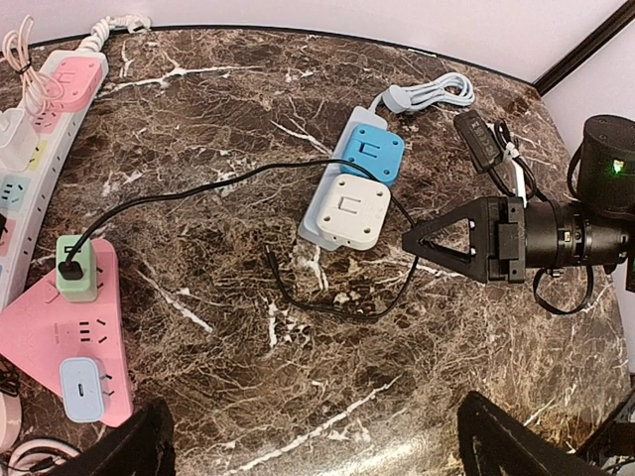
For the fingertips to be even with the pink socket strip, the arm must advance 90 mm.
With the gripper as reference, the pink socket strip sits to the left.
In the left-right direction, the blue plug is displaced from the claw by 62 mm right.
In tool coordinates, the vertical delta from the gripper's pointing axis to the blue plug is 36 mm up.
